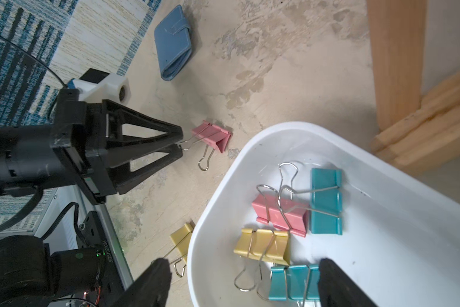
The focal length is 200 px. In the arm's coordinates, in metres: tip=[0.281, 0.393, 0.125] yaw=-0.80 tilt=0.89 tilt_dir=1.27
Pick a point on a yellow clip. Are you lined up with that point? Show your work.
Yellow clip: pixel (277, 255)
Spot straight below the gripper: (305, 248)
Error right in the image ≈ -0.020 m
Error up in the image ≈ -0.005 m
Image right, in the arm's axes = (cos(yaw), sin(yaw)) = (cos(-0.80), sin(-0.80)) = (0.697, -0.717)
Image up, in the arm's axes = (-sin(yaw), cos(yaw)) = (0.717, 0.697)
Move = error right × image right + error up × image up = -0.020 × (0.697, -0.717) + (-0.005) × (0.717, 0.697) = (-0.018, 0.011) m
Target = tip + move = (0.281, 0.393) + (-0.018, 0.011) = (0.263, 0.404) m
Distance to move = √((-0.018)² + 0.011²) = 0.021 m
Lined up (within 0.02 m)? 0.021 ≥ 0.02, so no
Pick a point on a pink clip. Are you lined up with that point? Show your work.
Pink clip: pixel (215, 136)
Spot straight below the gripper: (305, 248)
Error right in the image ≈ -0.100 m
Error up in the image ≈ 0.119 m
Image right, in the arm's axes = (cos(yaw), sin(yaw)) = (cos(-0.80), sin(-0.80)) = (0.697, -0.717)
Image up, in the arm's axes = (-sin(yaw), cos(yaw)) = (0.717, 0.697)
Move = error right × image right + error up × image up = -0.100 × (0.697, -0.717) + 0.119 × (0.717, 0.697) = (0.016, 0.155) m
Target = tip + move = (0.281, 0.393) + (0.016, 0.155) = (0.297, 0.548) m
Distance to move = √(0.016² + 0.155²) = 0.156 m
Lined up (within 0.02 m)? 0.156 ≥ 0.02, so no
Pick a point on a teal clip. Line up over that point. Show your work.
Teal clip: pixel (325, 199)
Spot straight below the gripper: (305, 248)
Error right in the image ≈ 0.025 m
Error up in the image ≈ 0.039 m
Image right, in the arm's axes = (cos(yaw), sin(yaw)) = (cos(-0.80), sin(-0.80)) = (0.697, -0.717)
Image up, in the arm's axes = (-sin(yaw), cos(yaw)) = (0.717, 0.697)
Move = error right × image right + error up × image up = 0.025 × (0.697, -0.717) + 0.039 × (0.717, 0.697) = (0.045, 0.009) m
Target = tip + move = (0.281, 0.393) + (0.045, 0.009) = (0.326, 0.402) m
Distance to move = √(0.045² + 0.009²) = 0.046 m
Lined up before the move (within 0.02 m)? 0.046 ≥ 0.02, so no
